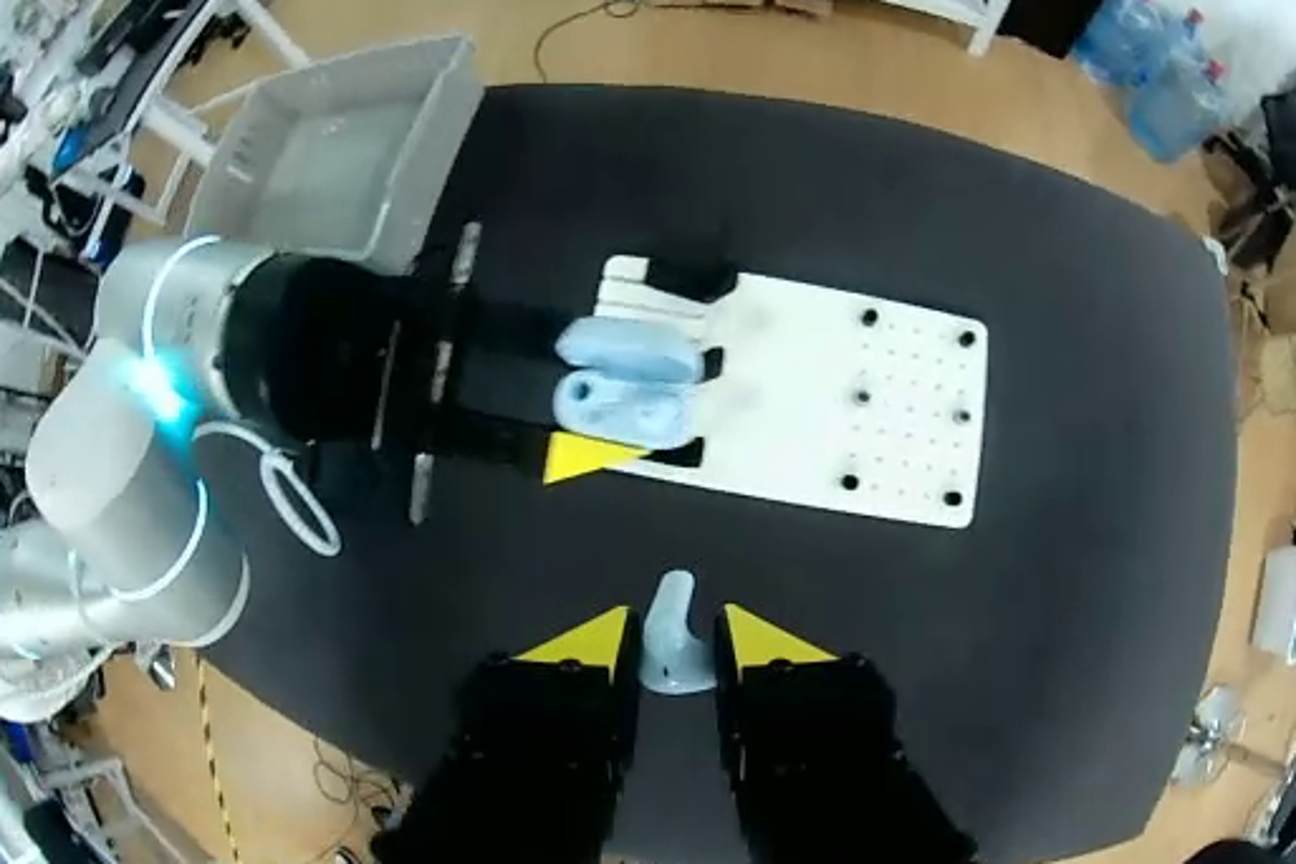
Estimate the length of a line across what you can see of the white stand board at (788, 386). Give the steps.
Real size ≈ 15.5 cm
Endpoints: (770, 497), (805, 286)
Apparent size = sqrt((805 - 770)^2 + (497 - 286)^2) = 214 px
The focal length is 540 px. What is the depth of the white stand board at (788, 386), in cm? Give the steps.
Depth = focal length * real size / apparent size = 540 * 15.5 / 214 = 39.1 cm
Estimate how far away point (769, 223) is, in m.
0.396
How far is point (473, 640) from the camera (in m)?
0.362
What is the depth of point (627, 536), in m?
0.367
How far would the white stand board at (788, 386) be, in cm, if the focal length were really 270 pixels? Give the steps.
Depth = focal length * real size / apparent size = 270 * 15.5 / 214 = 19.6 cm
